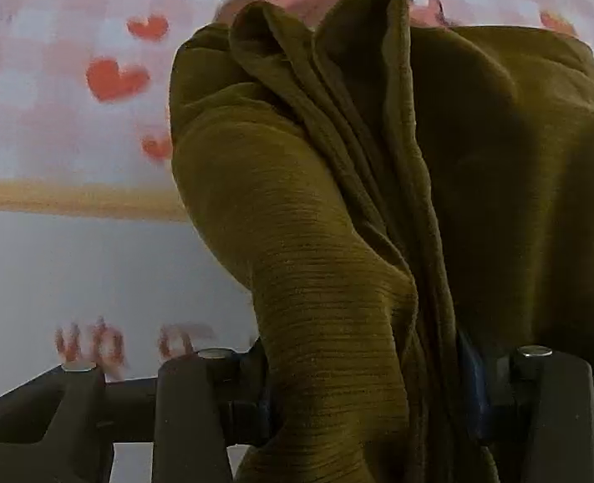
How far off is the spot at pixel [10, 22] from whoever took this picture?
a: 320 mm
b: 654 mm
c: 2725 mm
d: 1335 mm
a
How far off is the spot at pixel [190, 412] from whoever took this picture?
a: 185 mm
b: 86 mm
b
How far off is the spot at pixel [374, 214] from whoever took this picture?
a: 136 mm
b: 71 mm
a
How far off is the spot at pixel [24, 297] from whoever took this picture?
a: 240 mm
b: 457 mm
a
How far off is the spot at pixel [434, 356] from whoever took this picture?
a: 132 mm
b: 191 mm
a
